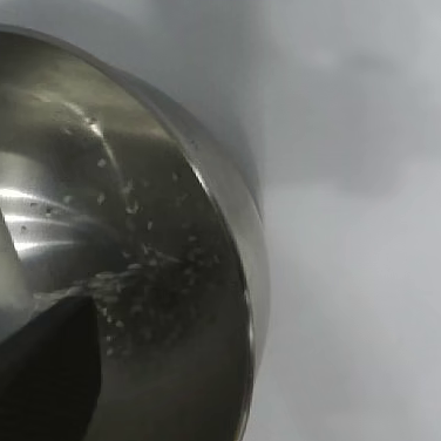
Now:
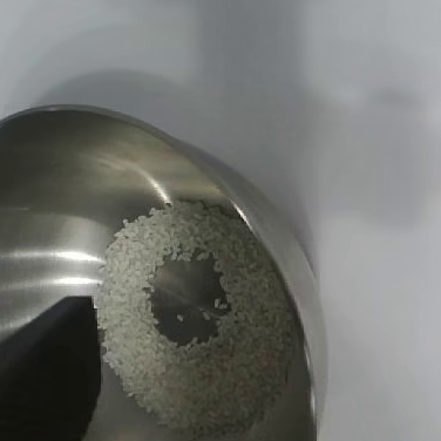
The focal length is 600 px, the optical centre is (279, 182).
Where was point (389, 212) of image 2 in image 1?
[341, 151]
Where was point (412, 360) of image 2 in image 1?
[361, 296]
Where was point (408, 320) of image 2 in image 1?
[358, 258]
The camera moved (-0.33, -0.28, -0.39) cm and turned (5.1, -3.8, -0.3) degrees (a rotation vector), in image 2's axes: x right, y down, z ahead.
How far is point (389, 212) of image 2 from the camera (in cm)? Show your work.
Match in image 1: (341, 151)
Lens distortion: small
With the camera's turn undone = (341, 151) rotated by (-5.1, 3.8, 0.3) degrees = (382, 205)
Disparity in x = 382 - 389 = -7 px, too small to triangulate
Depth by eye ~ 21.4 cm
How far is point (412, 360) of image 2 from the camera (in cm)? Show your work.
Match in image 1: (361, 296)
Lens distortion: small
With the camera's turn undone = (361, 296) rotated by (-5.1, 3.8, 0.3) degrees = (403, 355)
Disparity in x = 403 - 412 = -9 px, too small to triangulate
Depth by eye ~ 20.9 cm
